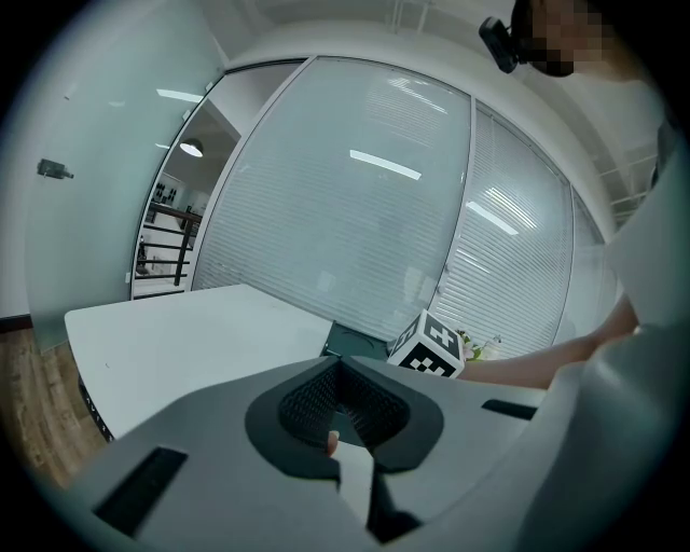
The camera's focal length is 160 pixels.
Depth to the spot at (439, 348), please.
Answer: It's about 152 millimeters away.
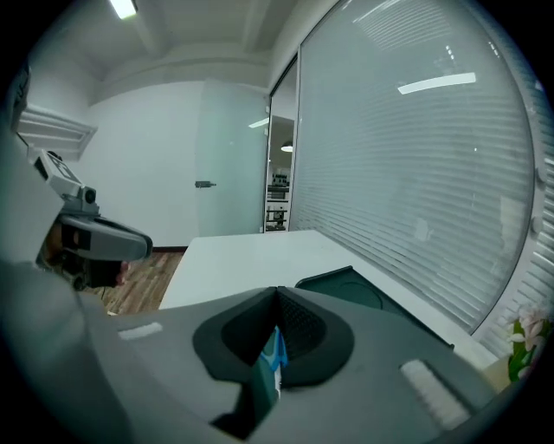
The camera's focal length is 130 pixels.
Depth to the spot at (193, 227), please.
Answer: It's about 1636 millimeters away.
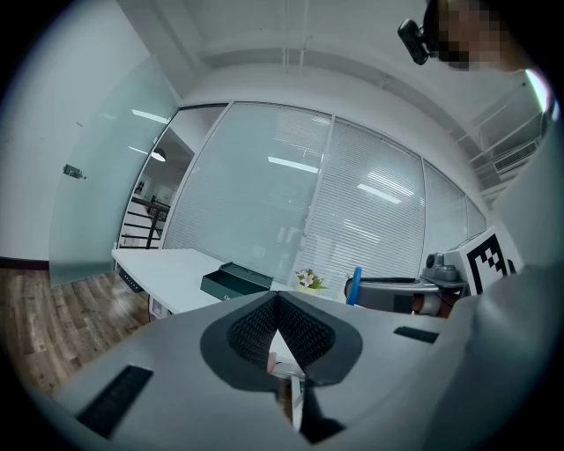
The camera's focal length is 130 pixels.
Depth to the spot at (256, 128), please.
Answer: It's about 1123 millimeters away.
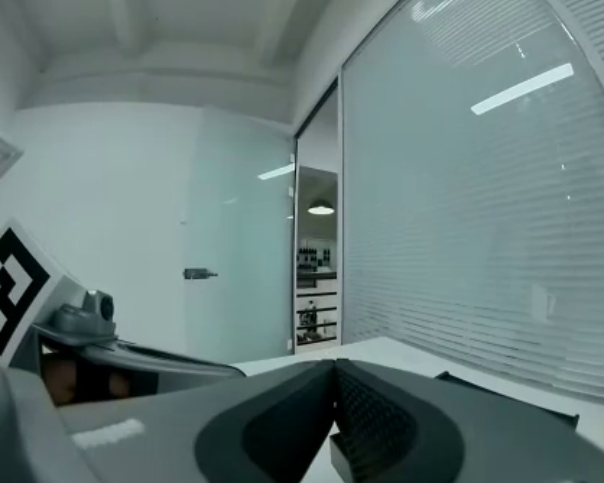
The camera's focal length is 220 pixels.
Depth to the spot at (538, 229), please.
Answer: It's about 337 millimeters away.
